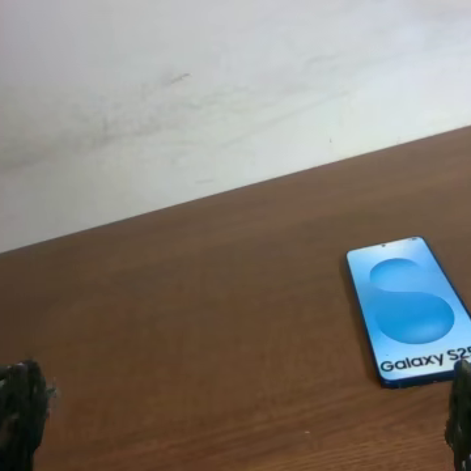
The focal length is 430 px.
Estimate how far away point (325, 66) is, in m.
0.56
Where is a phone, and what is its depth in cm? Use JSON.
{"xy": [425, 335], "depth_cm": 30.2}
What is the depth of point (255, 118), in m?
0.59
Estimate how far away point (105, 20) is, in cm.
51.5
